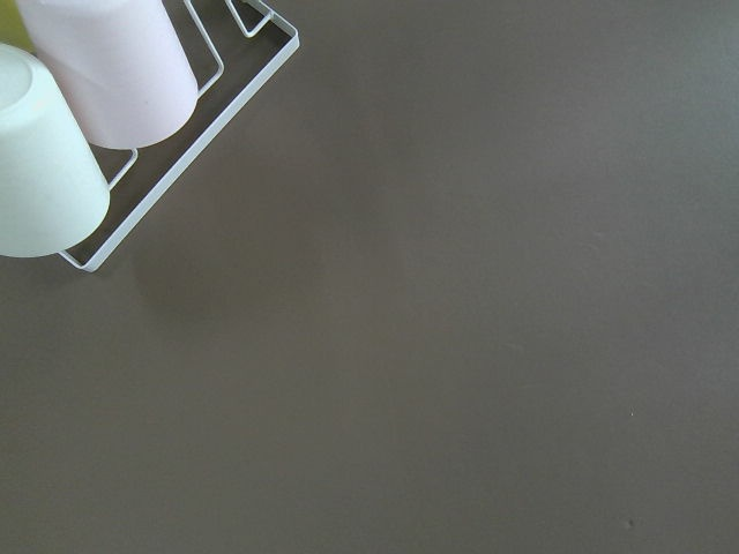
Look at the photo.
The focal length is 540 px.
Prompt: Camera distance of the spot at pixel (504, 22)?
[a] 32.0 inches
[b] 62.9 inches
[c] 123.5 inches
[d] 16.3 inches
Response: [d]

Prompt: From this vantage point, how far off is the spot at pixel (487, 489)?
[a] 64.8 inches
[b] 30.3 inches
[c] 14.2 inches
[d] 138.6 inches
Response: [c]

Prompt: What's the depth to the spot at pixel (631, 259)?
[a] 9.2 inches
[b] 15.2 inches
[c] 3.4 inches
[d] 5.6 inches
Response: [b]

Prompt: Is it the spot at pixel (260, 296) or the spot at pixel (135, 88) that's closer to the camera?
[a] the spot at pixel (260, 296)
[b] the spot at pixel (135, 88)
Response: [b]

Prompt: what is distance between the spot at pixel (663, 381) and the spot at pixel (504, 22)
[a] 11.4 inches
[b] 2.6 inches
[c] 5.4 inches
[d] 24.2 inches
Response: [a]

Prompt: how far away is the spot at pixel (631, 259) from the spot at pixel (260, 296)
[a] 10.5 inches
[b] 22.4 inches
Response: [a]

